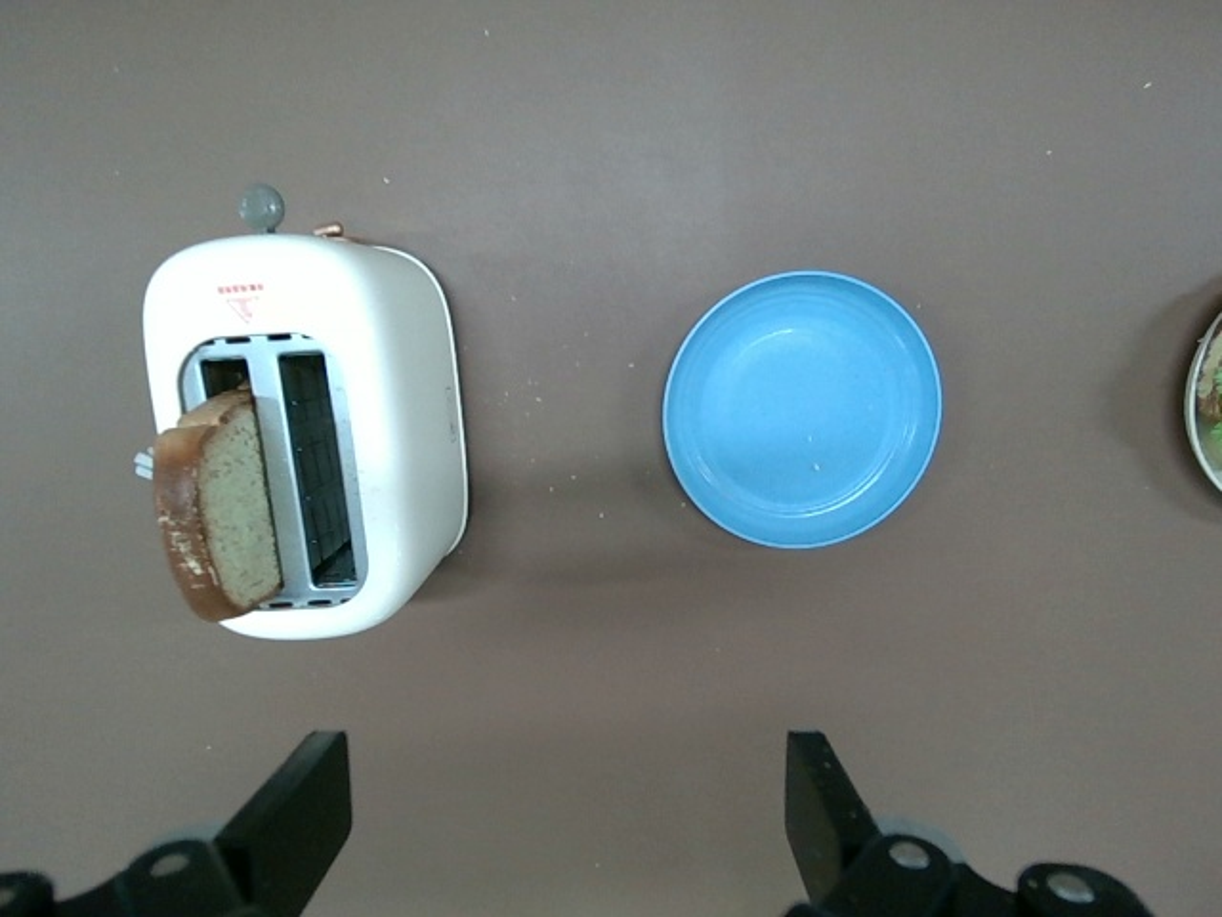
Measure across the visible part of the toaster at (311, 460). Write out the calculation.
Physical size ≈ 21.7 cm
Edges: (287, 235), (331, 635)
Size in the image = √((331 - 287)² + (635 - 235)²) = 402 px
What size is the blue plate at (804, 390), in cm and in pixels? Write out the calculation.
Physical size ≈ 19.9 cm
Edges: (663, 409), (940, 409)
Size in the image = 940 - 663 = 277 px
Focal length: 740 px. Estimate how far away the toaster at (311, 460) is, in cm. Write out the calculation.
Depth = focal length × physical size / size in the image = 740 × 21.7 / 402 = 39.9 cm
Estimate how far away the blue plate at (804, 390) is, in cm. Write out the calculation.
Depth = focal length × physical size / size in the image = 740 × 19.9 / 277 = 53.2 cm
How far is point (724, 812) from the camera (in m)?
0.618
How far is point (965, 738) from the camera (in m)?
0.603
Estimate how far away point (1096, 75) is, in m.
0.502
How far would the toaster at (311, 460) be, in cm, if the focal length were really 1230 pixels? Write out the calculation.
Depth = focal length × physical size / size in the image = 1230 × 21.7 / 402 = 66.4 cm
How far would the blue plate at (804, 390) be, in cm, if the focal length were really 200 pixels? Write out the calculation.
Depth = focal length × physical size / size in the image = 200 × 19.9 / 277 = 14.4 cm
